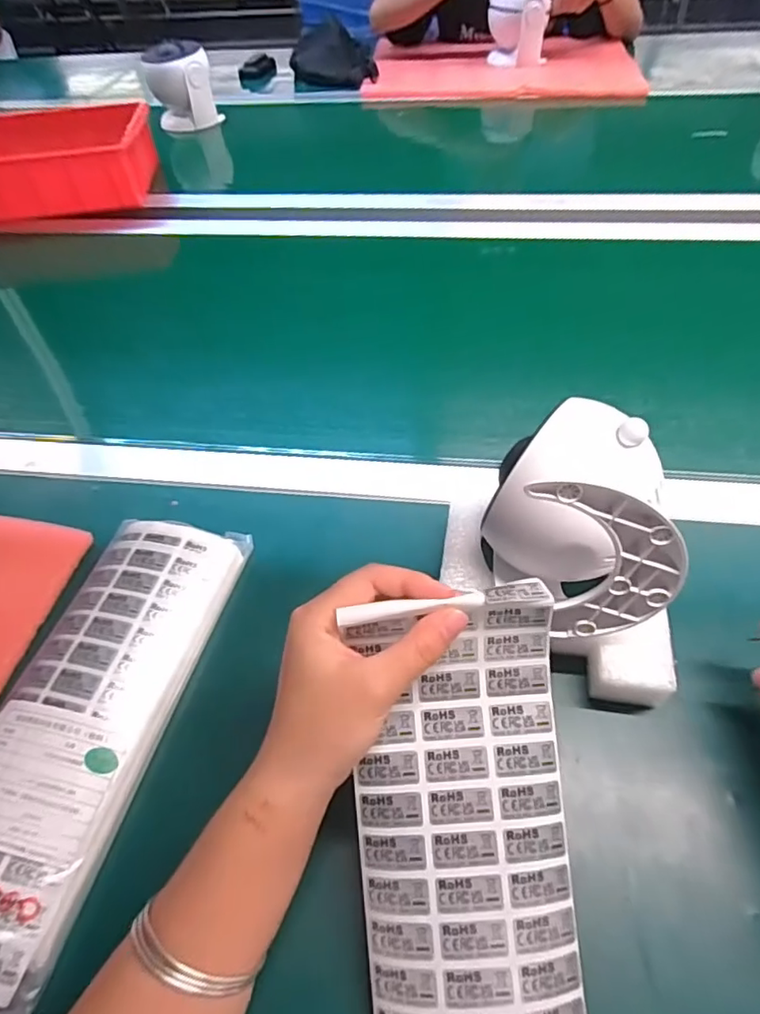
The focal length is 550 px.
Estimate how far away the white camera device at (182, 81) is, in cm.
102.2
